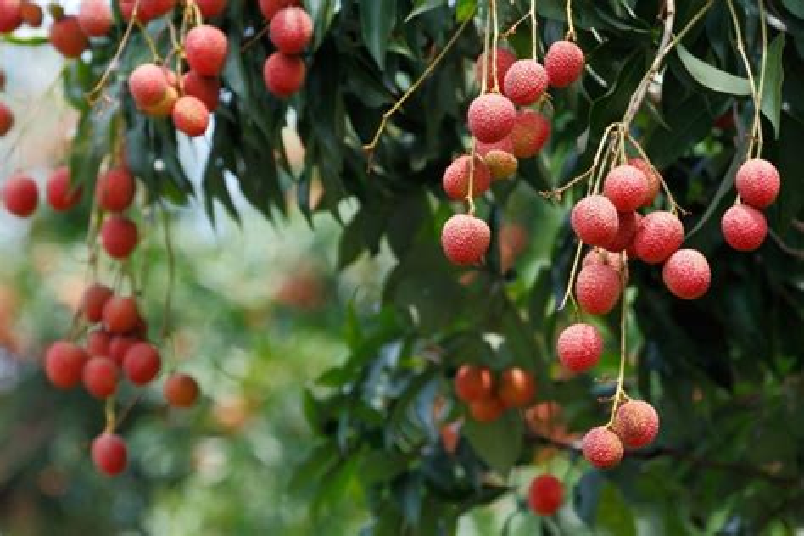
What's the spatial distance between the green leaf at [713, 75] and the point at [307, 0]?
The actual distance between the green leaf at [713, 75] and the point at [307, 0] is close to 0.34 m.
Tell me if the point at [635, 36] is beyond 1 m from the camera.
yes
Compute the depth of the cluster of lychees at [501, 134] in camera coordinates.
From the lens, the cluster of lychees at [501, 134] is about 1.84 m away.
